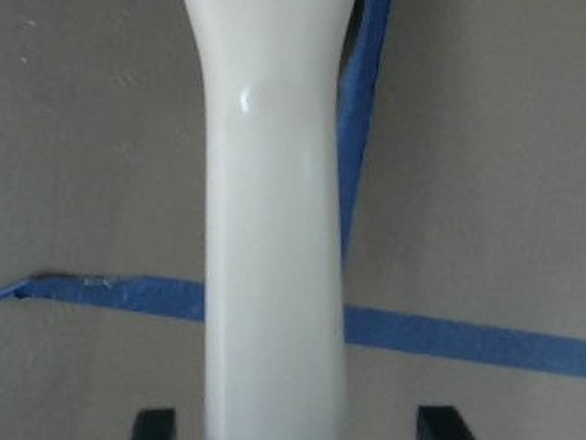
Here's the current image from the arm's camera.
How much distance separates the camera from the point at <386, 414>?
It's 21.6 cm away.
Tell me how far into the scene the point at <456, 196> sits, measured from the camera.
Depth: 20.6 cm.
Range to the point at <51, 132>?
19.3 cm from the camera.
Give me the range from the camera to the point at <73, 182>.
I'd say 19.6 cm.
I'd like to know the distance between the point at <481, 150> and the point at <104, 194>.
About 9.4 cm apart.
